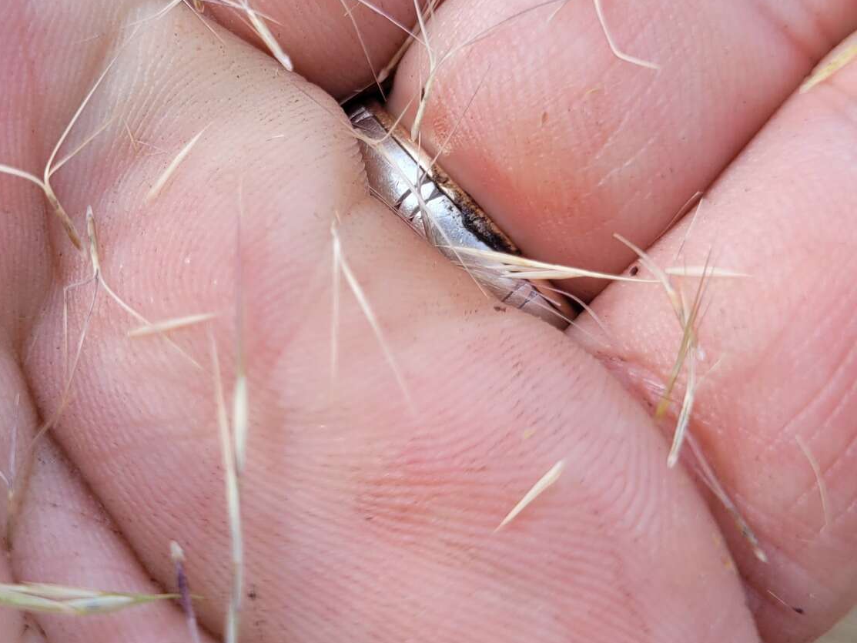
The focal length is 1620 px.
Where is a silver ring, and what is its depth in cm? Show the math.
Pixel: (443, 211)
Edges: (346, 106), (551, 323)
Span in pixels = √((551 - 346)² + (323 - 106)²) = 299 px
Actual span ≈ 2.0 cm
Depth = focal length × actual span / span in pixels = 1620 × 2.0 / 299 = 10.8 cm
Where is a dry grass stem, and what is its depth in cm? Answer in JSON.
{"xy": [235, 600], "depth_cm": 8.8}
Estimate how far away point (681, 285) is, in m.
0.104
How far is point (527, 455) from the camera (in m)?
0.096
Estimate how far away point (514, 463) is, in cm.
9.5
